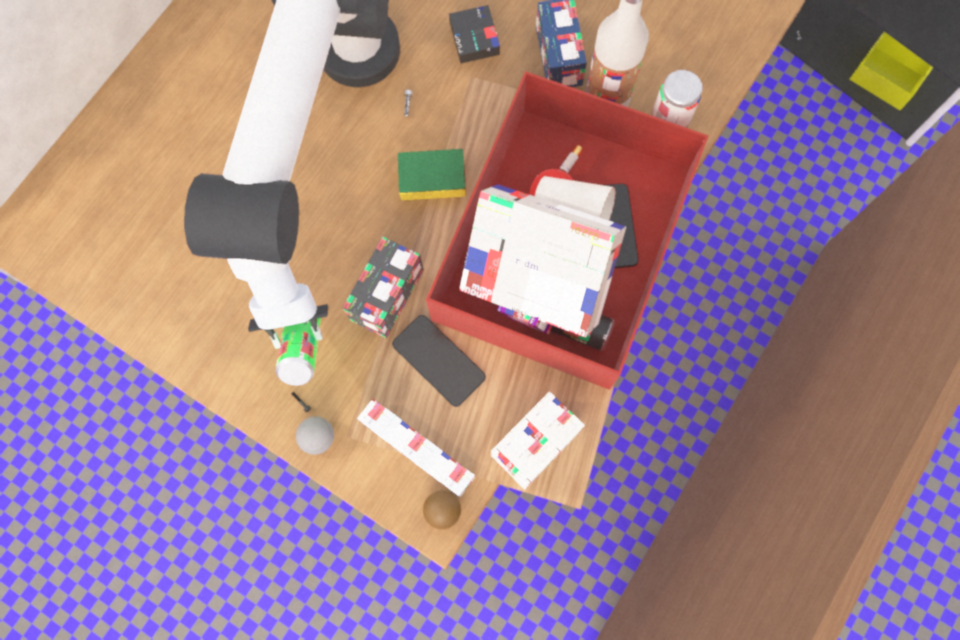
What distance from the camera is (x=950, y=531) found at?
2.049 metres

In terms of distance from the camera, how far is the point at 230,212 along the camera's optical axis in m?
1.097

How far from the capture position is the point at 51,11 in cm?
132.9

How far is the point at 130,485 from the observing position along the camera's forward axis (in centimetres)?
210.6

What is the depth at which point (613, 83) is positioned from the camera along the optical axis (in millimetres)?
1377

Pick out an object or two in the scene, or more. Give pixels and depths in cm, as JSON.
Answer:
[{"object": "can", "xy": [297, 354], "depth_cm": 123.2}, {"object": "box", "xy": [541, 258], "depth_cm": 123.1}]

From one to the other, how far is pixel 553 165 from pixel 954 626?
1449 millimetres

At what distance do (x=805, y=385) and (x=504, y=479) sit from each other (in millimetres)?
560

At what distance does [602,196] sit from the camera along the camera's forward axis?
1281mm

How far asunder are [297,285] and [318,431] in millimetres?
222

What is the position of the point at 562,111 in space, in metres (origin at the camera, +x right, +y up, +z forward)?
(0.135, 0.341, 1.440)

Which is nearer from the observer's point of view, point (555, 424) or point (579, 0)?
point (555, 424)

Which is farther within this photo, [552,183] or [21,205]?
[21,205]

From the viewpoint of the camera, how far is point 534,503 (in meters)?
2.080

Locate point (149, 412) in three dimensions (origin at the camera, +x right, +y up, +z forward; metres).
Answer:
(-0.807, -0.226, 2.151)

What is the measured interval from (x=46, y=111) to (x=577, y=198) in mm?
876

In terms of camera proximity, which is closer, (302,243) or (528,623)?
(302,243)

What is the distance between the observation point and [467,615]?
201.9cm
